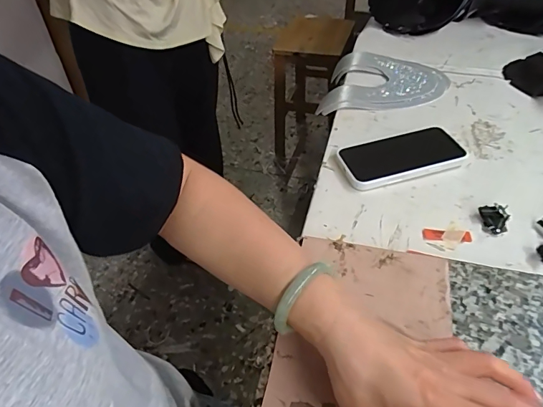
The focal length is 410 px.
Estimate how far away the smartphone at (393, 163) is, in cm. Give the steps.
Edges: (344, 172), (458, 143)
Actual size across the view ≈ 16.1 cm
Apparent size = √((458 − 344)² + (172 − 143)²) = 118 px
Depth = focal length × actual size / apparent size = 410 × 16.1 / 118 = 55.9 cm
